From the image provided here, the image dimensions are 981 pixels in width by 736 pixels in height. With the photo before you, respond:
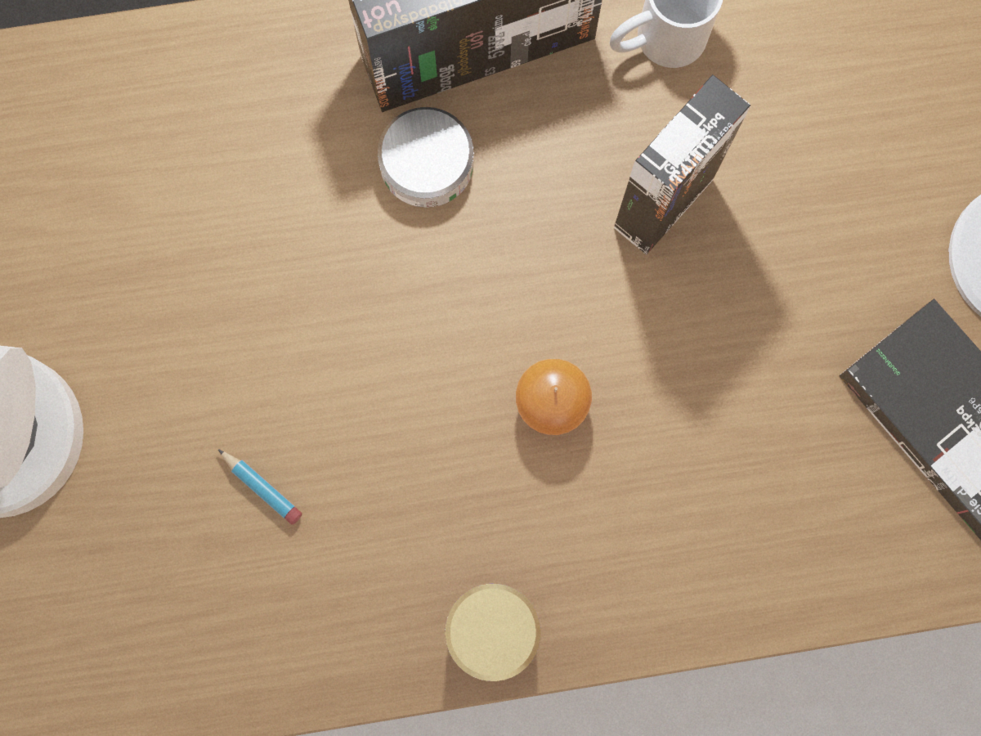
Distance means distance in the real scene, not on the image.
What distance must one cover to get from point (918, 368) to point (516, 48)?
0.450 meters

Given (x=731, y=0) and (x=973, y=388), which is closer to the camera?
(x=973, y=388)

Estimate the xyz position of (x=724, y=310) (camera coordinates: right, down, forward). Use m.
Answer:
(0.209, -0.051, 1.190)

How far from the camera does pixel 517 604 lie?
1.033 metres

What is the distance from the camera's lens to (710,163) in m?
1.100

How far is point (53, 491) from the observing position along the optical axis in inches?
45.14

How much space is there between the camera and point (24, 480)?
44.29 inches

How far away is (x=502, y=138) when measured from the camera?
4.002ft

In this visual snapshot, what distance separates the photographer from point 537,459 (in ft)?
3.821

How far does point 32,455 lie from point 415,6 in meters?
0.493

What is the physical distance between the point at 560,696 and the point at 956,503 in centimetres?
96.5

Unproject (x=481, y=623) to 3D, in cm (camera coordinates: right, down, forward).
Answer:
(-0.7, 19.7, 103.0)

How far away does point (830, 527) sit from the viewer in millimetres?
1154

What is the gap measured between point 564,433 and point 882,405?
27.4 centimetres

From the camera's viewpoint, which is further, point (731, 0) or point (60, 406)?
point (731, 0)

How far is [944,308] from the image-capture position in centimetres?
119.1
